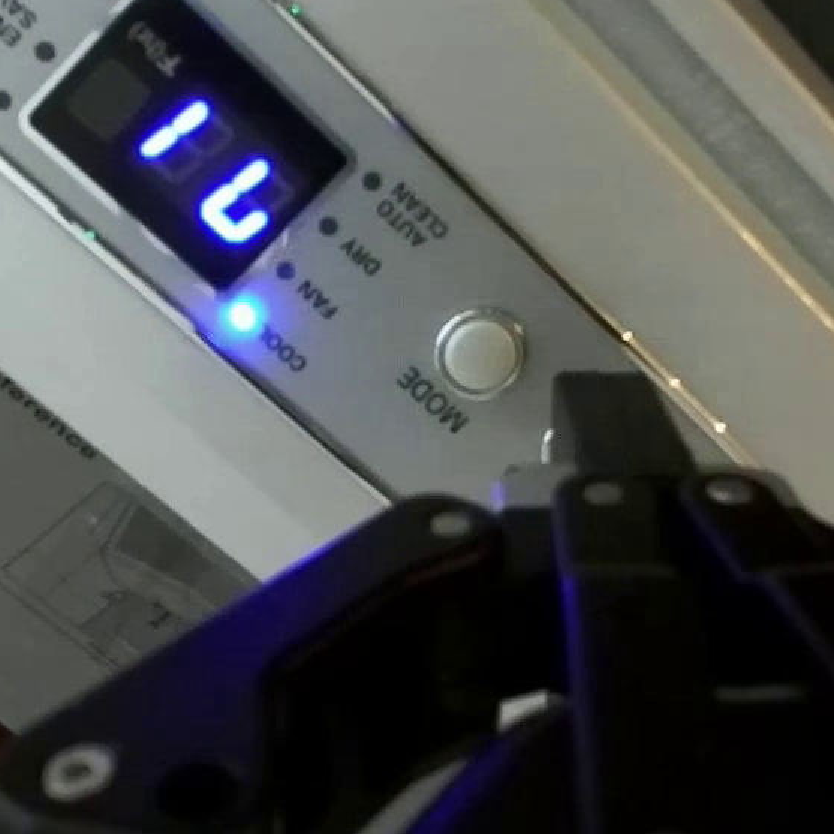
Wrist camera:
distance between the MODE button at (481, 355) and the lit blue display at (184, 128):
2 in
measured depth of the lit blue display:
7 in
